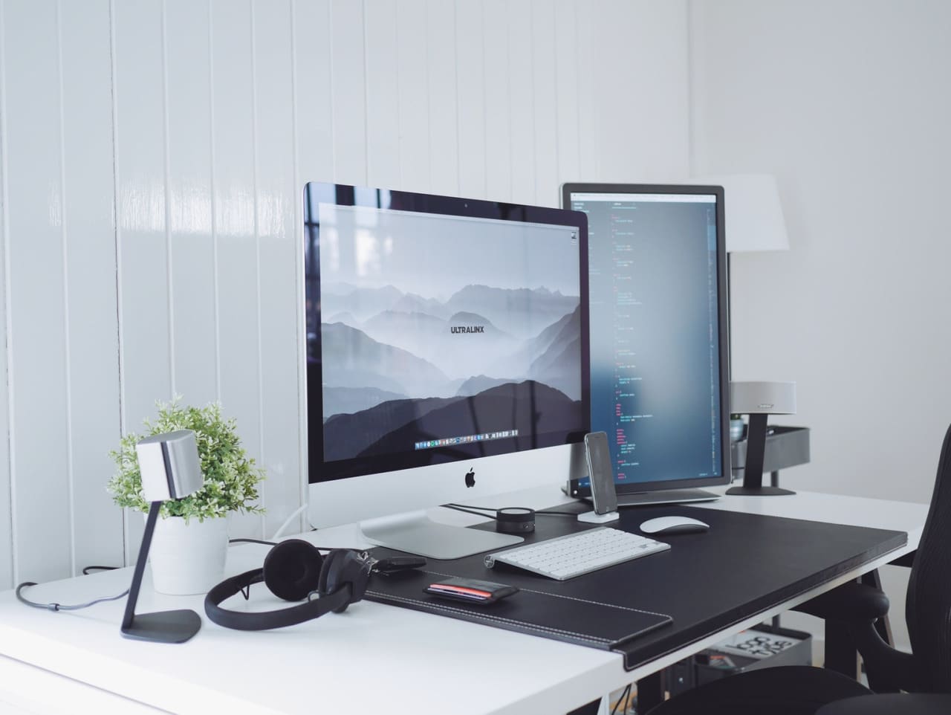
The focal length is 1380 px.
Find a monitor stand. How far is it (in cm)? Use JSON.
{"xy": [432, 537], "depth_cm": 199.3}
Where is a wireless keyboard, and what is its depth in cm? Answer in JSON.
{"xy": [578, 554], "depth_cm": 186.0}
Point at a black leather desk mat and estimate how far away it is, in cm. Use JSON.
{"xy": [659, 581], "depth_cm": 175.0}
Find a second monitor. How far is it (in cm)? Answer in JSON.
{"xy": [656, 337], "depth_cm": 240.5}
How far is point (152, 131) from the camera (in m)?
2.084
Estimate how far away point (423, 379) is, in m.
1.958
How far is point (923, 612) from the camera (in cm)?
178.4
